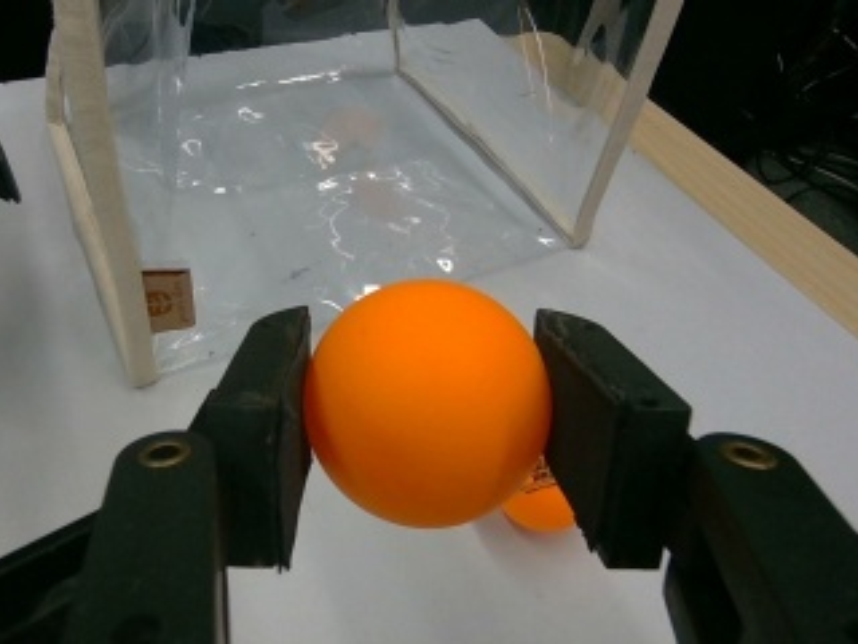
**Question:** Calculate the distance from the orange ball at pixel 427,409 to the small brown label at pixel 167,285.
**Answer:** They're about 17.5 cm apart.

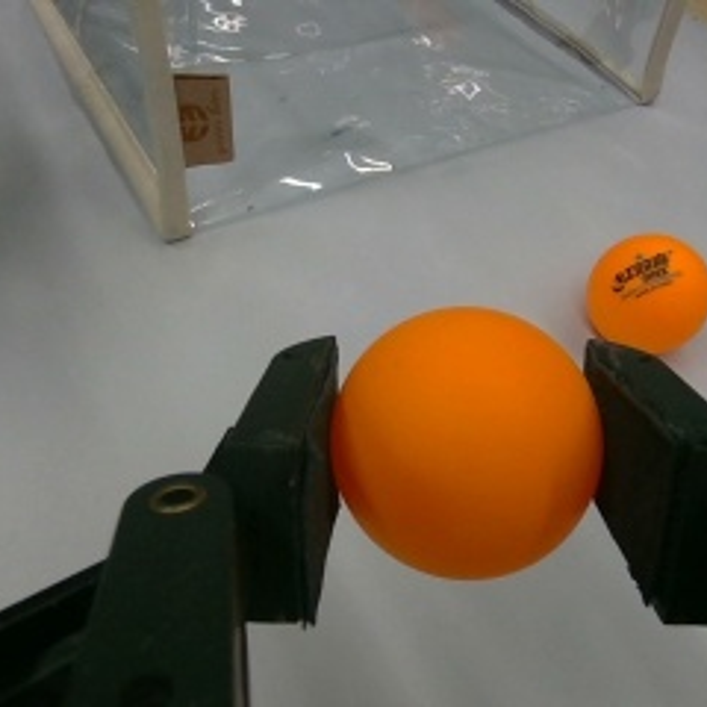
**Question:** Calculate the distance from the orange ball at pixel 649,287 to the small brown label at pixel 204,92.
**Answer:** They're about 15.4 cm apart.

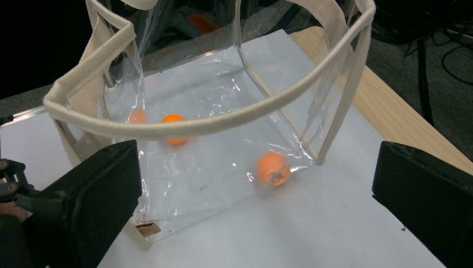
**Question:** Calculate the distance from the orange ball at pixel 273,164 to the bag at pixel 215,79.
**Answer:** They're about 17.6 cm apart.

